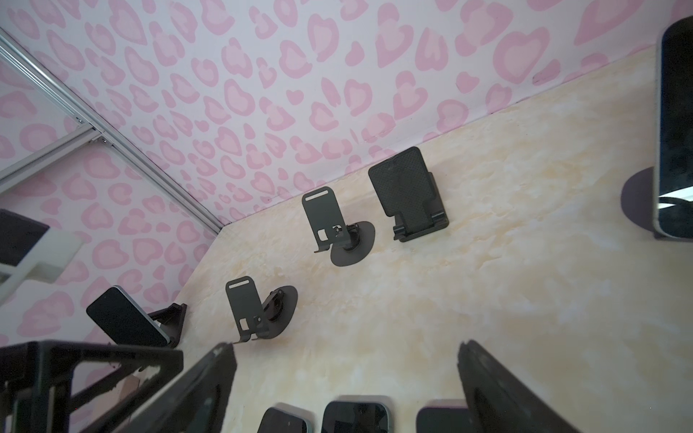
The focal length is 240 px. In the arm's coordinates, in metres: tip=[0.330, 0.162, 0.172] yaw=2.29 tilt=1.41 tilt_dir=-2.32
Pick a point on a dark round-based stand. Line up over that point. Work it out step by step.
Dark round-based stand: pixel (345, 256)
Spot straight below the gripper: below the image
Error right in the image ≈ -0.094 m
Error up in the image ≈ 0.225 m
Image right, in the arm's axes = (cos(yaw), sin(yaw)) = (cos(2.29), sin(2.29)) = (-0.659, 0.752)
Image up, in the arm's axes = (-sin(yaw), cos(yaw)) = (-0.752, -0.659)
Move = error right × image right + error up × image up = -0.094 × (-0.659, 0.752) + 0.225 × (-0.752, -0.659) = (-0.107, -0.219) m
New position = tip + move = (0.330, 0.162) + (-0.107, -0.219) = (0.223, -0.057) m
Length of the move = √((-0.107)² + (-0.219)²) = 0.244 m
Lined up before moving (within 0.02 m)? 0.244 ≥ 0.02, so no
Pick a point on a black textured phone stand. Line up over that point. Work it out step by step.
Black textured phone stand: pixel (402, 181)
Spot straight below the gripper: below the image
Error right in the image ≈ 0.035 m
Error up in the image ≈ 0.222 m
Image right, in the arm's axes = (cos(yaw), sin(yaw)) = (cos(2.29), sin(2.29)) = (-0.659, 0.752)
Image up, in the arm's axes = (-sin(yaw), cos(yaw)) = (-0.752, -0.659)
Move = error right × image right + error up × image up = 0.035 × (-0.659, 0.752) + 0.222 × (-0.752, -0.659) = (-0.190, -0.120) m
New position = tip + move = (0.330, 0.162) + (-0.190, -0.120) = (0.140, 0.042) m
Length of the move = √((-0.190)² + (-0.120)²) = 0.225 m
Lined up before moving (within 0.02 m)? 0.225 ≥ 0.02, so no
